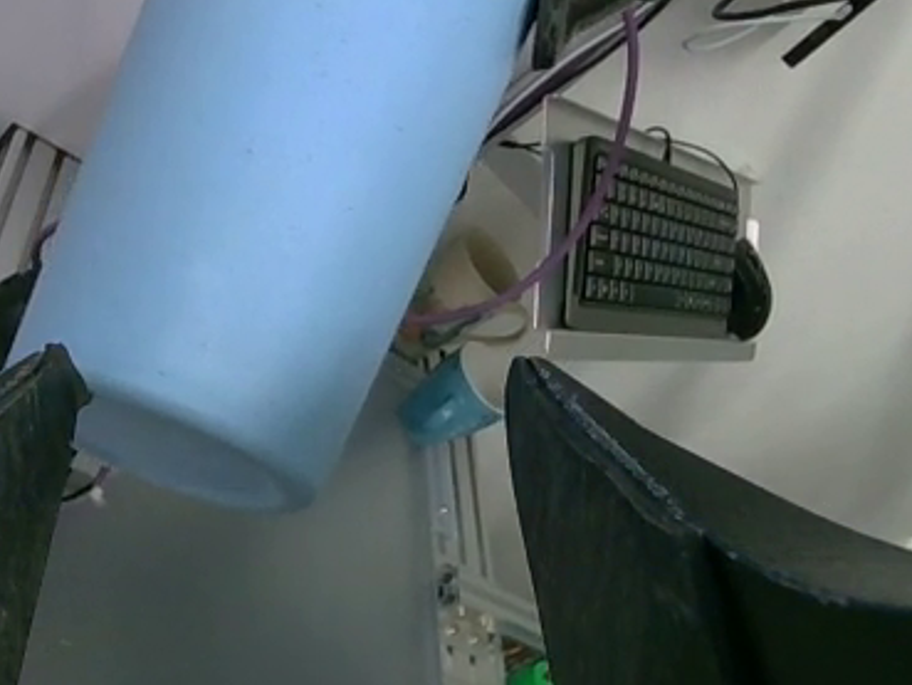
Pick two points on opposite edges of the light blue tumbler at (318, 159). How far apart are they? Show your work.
Physical size ≈ 6.7 cm
Endpoints: (117, 80), (448, 210)
Size in pixels = √((448 − 117)² + (210 − 80)²) = 356 px
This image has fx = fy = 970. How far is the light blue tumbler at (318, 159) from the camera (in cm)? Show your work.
Distance from the camera = focal length × physical size ÷ size in pixels = 970 × 6.7 ÷ 356 = 18.3 cm
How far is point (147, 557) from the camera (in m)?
0.698
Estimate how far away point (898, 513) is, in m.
1.441
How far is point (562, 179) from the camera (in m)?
0.722
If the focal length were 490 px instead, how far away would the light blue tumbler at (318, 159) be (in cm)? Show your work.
Distance from the camera = focal length × physical size ÷ size in pixels = 490 × 6.7 ÷ 356 = 9.2 cm
